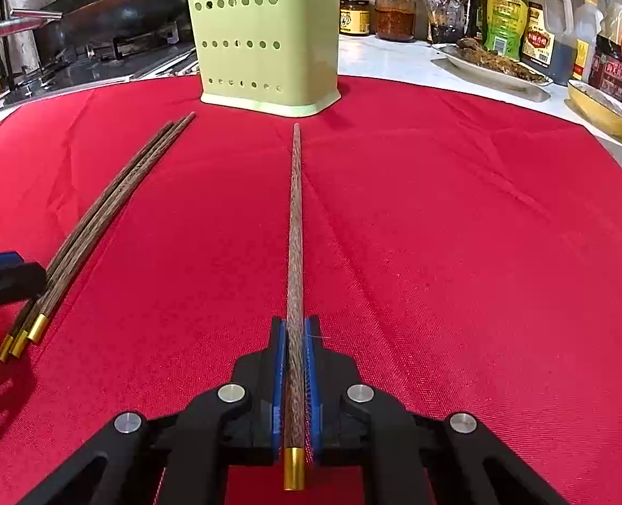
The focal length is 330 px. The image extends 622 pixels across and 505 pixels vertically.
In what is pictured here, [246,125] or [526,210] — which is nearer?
[526,210]

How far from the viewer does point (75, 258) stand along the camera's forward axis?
156 mm

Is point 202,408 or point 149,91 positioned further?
point 149,91

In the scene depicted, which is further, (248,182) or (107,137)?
(107,137)

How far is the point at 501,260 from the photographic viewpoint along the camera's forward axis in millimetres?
162

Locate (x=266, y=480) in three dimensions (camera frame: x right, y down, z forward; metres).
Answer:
(-0.014, 0.077, 0.093)

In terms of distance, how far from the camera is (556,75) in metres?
0.50

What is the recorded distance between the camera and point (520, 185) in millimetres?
212

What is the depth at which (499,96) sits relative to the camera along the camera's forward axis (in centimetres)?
37.3

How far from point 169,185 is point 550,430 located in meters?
0.25

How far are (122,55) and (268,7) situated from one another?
0.52m

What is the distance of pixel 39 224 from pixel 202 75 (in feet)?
0.71

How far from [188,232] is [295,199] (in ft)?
0.21

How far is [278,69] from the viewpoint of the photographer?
255 mm

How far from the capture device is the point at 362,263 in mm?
161

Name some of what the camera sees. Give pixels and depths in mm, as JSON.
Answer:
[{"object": "counter", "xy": [397, 53], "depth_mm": 511}, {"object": "green holder", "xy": [268, 48], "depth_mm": 245}, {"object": "sauce bottles", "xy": [538, 32], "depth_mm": 483}, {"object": "single chopstick", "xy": [295, 228], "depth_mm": 171}]

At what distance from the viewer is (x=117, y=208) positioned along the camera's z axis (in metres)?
0.19

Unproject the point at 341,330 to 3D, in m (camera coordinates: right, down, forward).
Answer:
(0.013, 0.032, 0.136)
